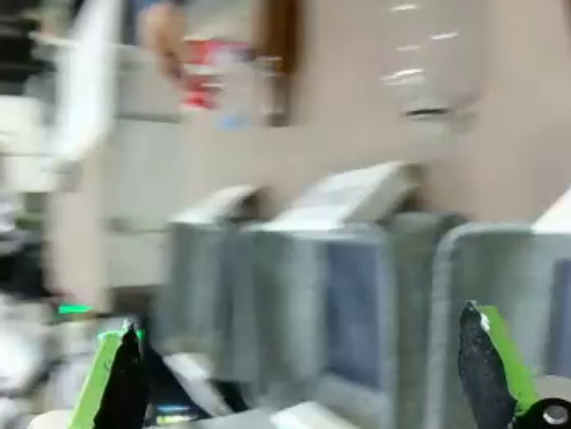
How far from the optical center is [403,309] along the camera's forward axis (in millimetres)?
444

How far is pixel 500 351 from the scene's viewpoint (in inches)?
4.75

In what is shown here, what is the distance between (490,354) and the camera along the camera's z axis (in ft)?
0.41

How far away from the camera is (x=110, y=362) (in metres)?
0.13

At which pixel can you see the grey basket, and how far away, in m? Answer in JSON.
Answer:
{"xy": [498, 281], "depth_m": 0.372}

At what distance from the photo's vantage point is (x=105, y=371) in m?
0.12

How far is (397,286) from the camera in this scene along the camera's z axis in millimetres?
443
